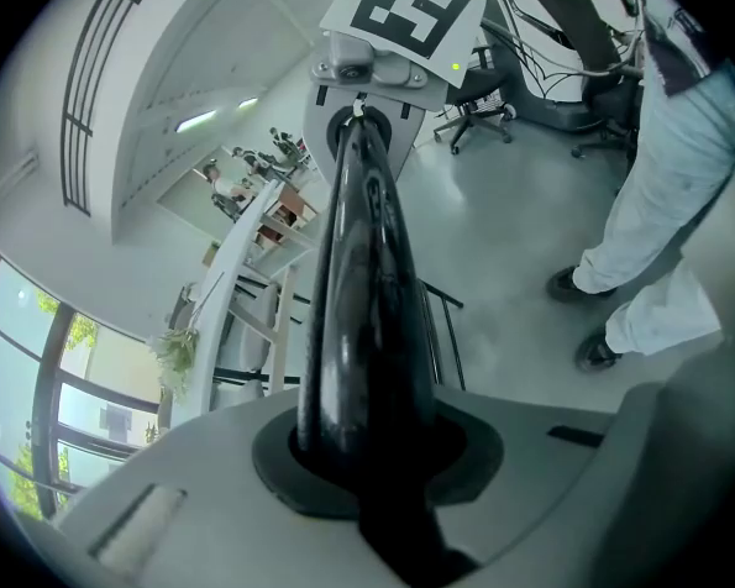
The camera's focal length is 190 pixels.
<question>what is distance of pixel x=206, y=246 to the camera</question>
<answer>approx. 318.0 cm</answer>
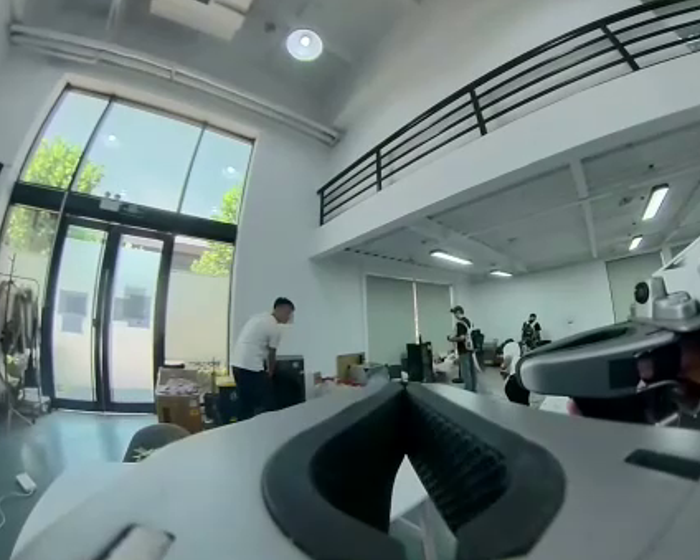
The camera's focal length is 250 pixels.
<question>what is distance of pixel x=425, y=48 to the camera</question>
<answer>approx. 282.1 cm</answer>
